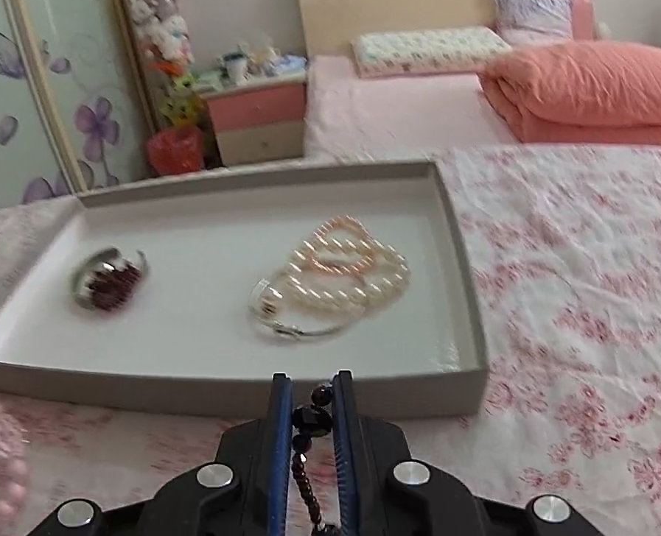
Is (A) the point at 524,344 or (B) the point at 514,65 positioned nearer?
(A) the point at 524,344

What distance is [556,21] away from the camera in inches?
68.17

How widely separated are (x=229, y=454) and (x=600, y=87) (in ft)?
3.976

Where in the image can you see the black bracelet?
(313, 422)

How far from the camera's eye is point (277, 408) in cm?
10.3

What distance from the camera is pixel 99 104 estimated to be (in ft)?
5.578

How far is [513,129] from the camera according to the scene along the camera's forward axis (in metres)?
1.169

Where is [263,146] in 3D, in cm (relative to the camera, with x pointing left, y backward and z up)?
(30.1, -200.2, 55.4)

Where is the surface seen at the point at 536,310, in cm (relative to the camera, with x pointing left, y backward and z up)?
(-12.2, -24.9, -2.5)

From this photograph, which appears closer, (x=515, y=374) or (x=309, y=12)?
(x=515, y=374)

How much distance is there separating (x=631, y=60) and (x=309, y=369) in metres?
1.283

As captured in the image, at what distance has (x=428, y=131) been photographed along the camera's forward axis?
1.237m

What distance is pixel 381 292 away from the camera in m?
0.274

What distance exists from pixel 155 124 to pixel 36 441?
2.335 metres

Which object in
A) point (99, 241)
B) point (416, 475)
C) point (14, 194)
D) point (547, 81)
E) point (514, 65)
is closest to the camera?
point (416, 475)

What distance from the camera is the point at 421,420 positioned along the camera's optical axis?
0.204 metres

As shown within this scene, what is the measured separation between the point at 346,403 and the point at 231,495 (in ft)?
0.128

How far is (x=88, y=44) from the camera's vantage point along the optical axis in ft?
5.199
